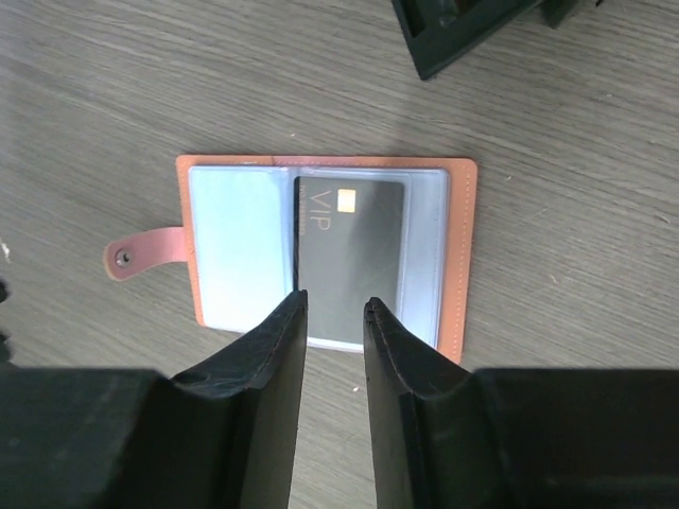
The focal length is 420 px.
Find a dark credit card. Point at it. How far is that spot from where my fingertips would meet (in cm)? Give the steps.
Where the fingertips would meet: at (333, 304), depth ≈ 14.9 cm
Dark credit card: at (347, 220), depth ≈ 20.4 cm
Forward = object depth - fingertip depth = 20.4 - 14.9 = 5.5 cm
Right of the fingertips ≈ 0.6 cm
Down from the fingertips ≈ -3.5 cm
Straight-line distance = √(forward² + right² + down²) = √(5.5² + 0.6² + (-3.5)²) = 6.5 cm
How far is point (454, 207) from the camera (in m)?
0.192
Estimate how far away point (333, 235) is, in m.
0.209
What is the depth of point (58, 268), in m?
0.285
